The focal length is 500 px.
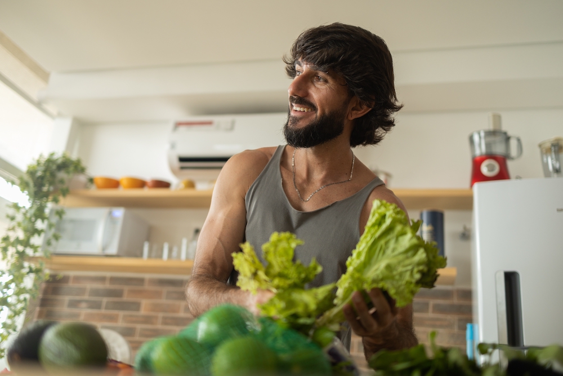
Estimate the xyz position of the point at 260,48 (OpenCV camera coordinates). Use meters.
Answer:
(-0.13, -0.90, 3.24)

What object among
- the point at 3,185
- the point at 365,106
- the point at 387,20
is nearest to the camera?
the point at 365,106

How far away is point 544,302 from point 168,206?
237 centimetres

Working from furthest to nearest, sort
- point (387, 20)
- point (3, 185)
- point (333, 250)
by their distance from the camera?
point (3, 185)
point (387, 20)
point (333, 250)

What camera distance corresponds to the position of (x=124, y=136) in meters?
3.89

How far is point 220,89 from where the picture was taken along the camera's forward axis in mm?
3383

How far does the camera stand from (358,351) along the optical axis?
2.98 m

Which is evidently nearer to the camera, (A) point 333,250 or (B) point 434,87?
(A) point 333,250

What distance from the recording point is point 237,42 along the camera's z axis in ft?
10.5

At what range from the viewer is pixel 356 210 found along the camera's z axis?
1452 mm

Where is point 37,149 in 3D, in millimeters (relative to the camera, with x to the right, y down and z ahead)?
(-1870, -293, 3842)

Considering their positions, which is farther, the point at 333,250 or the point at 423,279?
the point at 333,250

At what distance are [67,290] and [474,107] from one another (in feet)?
10.0

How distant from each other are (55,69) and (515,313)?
3367 mm

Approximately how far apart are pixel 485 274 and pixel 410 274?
189cm

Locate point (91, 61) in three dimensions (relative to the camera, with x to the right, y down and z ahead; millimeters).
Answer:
(-1332, -884, 3514)

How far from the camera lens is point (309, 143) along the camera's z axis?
5.10 ft

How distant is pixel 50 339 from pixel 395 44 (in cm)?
293

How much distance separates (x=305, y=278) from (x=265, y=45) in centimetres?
272

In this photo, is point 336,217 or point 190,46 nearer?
point 336,217

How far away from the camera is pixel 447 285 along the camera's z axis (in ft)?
9.87

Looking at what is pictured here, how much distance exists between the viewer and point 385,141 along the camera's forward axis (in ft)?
11.1

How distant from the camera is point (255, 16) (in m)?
2.88
